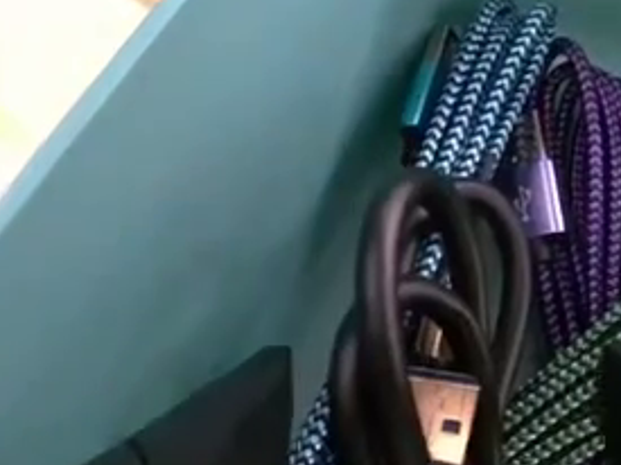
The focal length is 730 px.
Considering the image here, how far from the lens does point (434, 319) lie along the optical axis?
0.108 metres

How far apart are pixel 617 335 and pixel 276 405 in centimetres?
7.0

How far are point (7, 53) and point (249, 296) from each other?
0.325ft

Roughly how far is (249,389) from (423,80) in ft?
0.274

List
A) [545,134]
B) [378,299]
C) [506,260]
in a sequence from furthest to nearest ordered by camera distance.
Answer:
[545,134]
[506,260]
[378,299]

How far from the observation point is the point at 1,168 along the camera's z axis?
18.0 centimetres

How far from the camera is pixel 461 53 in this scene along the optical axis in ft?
0.484

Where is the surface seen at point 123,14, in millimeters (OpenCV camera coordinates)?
(-46, -55, 190)

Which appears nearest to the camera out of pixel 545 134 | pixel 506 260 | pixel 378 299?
pixel 378 299

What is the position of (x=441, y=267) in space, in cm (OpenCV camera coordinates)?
(2.1, 0.6, 11.4)

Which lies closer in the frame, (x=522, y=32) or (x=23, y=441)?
(x=23, y=441)

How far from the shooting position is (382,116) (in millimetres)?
153

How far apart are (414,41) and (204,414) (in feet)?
0.321

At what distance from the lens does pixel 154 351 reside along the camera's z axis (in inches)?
4.70

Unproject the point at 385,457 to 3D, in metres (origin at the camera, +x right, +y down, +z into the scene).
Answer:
(0.010, 0.030, 0.096)

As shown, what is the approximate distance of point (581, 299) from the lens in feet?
0.436

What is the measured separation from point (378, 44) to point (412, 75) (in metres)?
0.015

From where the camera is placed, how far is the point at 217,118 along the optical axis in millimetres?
110

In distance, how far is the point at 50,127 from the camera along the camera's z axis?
0.182 meters

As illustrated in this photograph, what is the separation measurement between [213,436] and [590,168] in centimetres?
9.6

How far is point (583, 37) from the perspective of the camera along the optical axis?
168 millimetres

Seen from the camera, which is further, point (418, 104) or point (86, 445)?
point (418, 104)

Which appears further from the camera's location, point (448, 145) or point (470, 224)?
point (448, 145)
